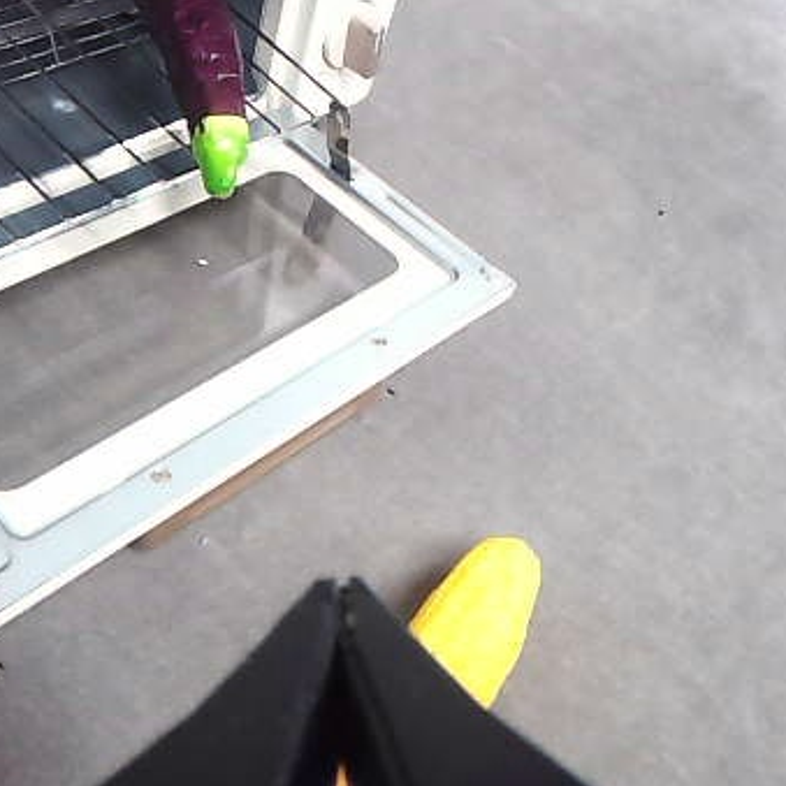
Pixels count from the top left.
According to the camera on the gripper, do we move up or down to point at the eggplant at (186, 40)? up
lateral offset of the eggplant at (186, 40) from the gripper fingers? left by 6.7 centimeters
Report the distance the eggplant at (186, 40) lies ahead of the fingertips along the gripper's heading. 38.3 centimeters
